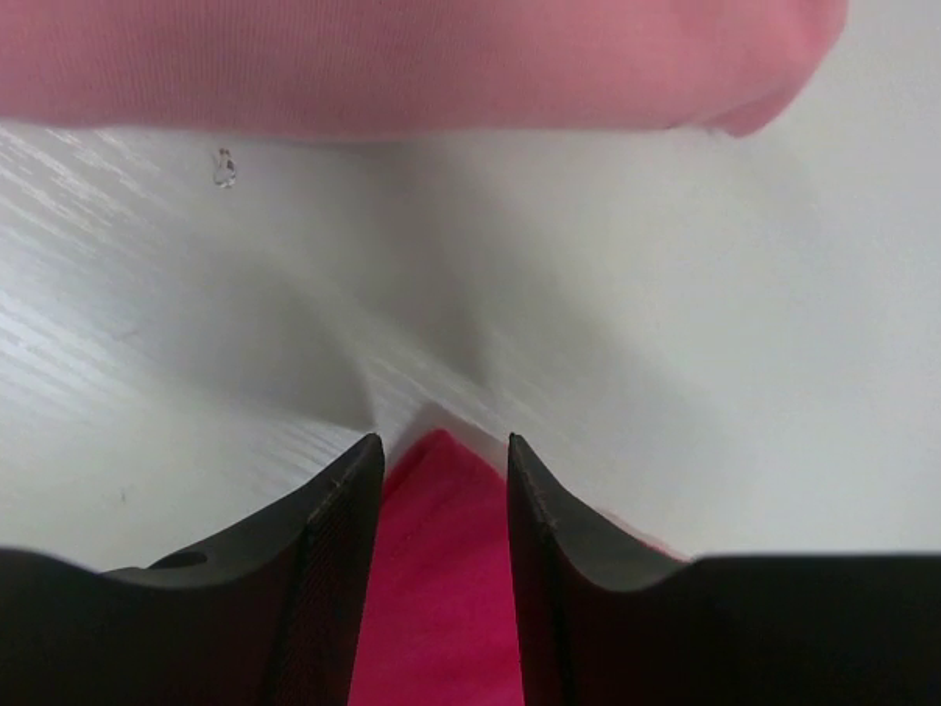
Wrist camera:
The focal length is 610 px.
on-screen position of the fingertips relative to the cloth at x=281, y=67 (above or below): Below.
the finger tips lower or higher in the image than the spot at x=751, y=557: Higher.
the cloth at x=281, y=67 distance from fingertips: 87 millimeters.
